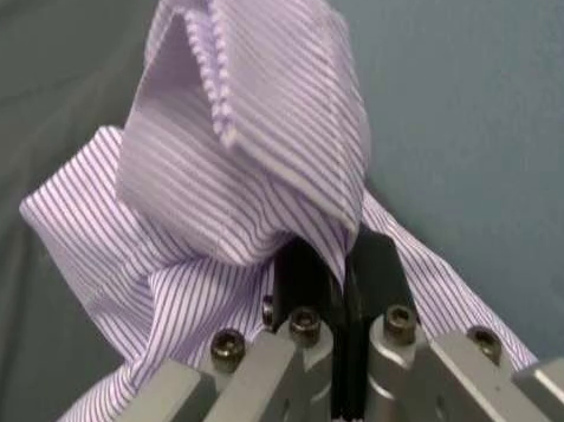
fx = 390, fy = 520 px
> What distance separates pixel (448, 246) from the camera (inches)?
16.3in
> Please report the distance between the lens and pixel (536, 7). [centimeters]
29.4cm
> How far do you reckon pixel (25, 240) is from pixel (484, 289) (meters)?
0.424m
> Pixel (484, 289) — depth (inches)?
15.5in
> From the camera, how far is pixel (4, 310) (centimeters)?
27.0cm
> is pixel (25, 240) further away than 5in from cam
yes
